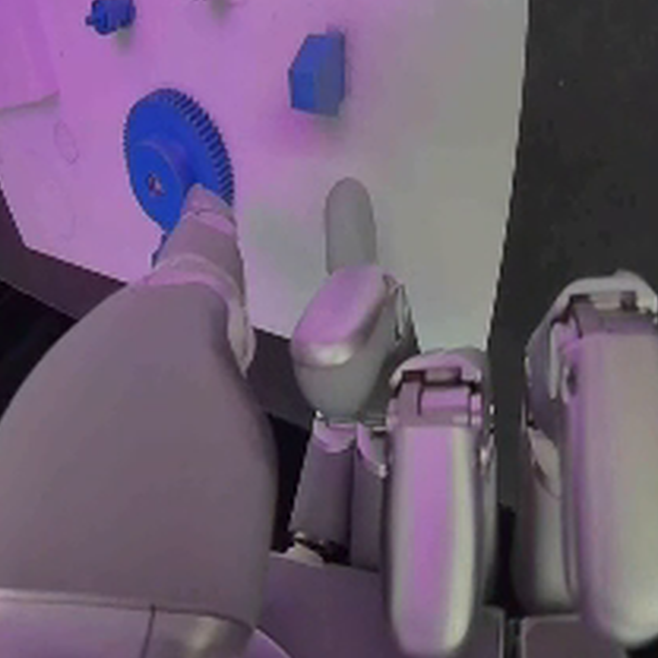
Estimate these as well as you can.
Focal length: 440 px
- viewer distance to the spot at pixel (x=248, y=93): 0.155 m
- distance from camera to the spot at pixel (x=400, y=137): 0.140 m
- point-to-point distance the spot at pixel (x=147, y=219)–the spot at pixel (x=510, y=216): 0.183 m
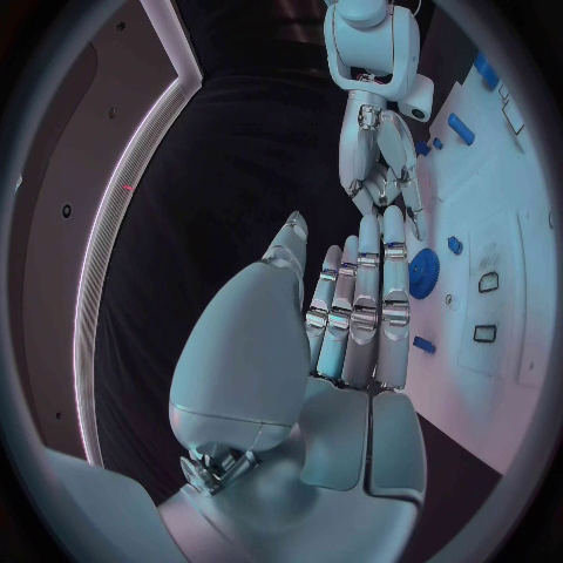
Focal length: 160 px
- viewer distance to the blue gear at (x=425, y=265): 0.166 m
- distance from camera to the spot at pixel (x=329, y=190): 0.603 m
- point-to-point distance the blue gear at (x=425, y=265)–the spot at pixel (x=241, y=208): 0.647 m
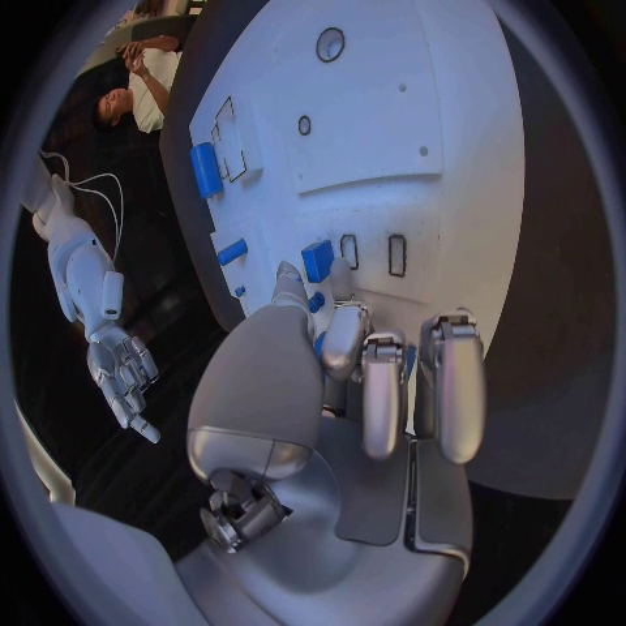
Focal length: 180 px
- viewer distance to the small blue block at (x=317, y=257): 0.125 m
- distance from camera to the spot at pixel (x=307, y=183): 0.124 m
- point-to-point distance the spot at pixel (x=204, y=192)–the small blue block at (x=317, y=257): 0.184 m
